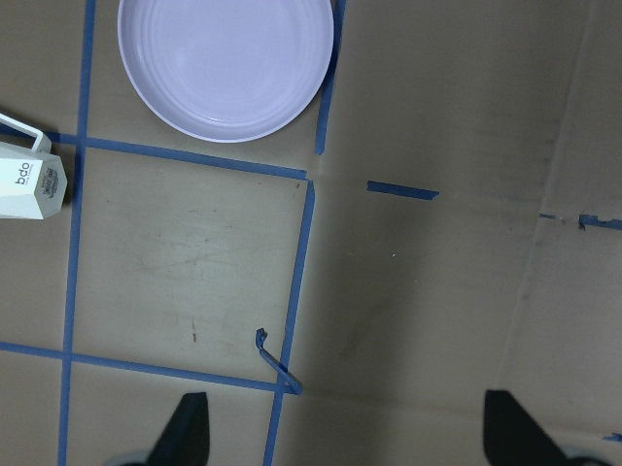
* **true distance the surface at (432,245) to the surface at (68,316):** 40.3 cm.
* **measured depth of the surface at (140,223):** 47.3 cm.
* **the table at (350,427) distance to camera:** 51.4 cm.
